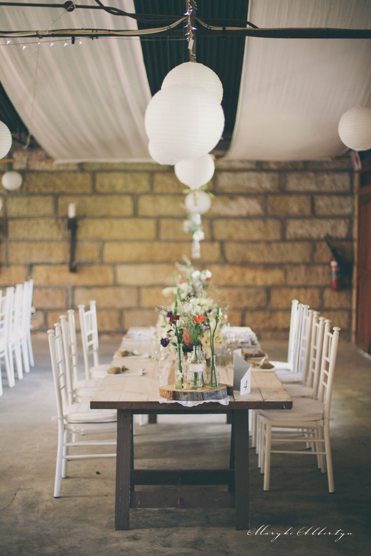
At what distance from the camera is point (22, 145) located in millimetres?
7426

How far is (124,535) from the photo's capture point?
8.61ft

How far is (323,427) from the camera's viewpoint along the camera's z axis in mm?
3260

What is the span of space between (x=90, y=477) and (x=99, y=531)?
2.21 feet

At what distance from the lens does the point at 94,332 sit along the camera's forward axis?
449 centimetres

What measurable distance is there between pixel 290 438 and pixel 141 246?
4155mm

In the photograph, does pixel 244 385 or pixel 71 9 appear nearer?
pixel 244 385

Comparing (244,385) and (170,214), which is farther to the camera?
(170,214)

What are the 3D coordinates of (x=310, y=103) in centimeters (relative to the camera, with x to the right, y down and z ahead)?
(135, -188, 558)

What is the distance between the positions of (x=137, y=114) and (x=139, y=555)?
4.87m

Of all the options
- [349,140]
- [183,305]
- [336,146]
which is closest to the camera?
[183,305]

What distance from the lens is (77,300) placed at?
7641mm

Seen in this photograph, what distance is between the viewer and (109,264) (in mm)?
7609

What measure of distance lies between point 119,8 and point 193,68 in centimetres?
205

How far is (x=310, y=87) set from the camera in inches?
209

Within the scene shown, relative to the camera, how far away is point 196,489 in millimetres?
3176

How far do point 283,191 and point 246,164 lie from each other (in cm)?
66

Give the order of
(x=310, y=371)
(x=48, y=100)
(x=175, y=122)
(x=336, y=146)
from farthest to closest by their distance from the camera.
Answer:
(x=336, y=146)
(x=48, y=100)
(x=310, y=371)
(x=175, y=122)

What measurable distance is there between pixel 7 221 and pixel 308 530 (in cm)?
627

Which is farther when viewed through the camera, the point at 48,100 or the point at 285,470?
the point at 48,100

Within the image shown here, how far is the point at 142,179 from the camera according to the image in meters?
7.52

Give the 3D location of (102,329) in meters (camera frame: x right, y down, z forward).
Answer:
(-1.23, 0.77, 7.66)

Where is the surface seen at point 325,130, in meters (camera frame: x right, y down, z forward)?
(1.68, -1.76, 6.20)
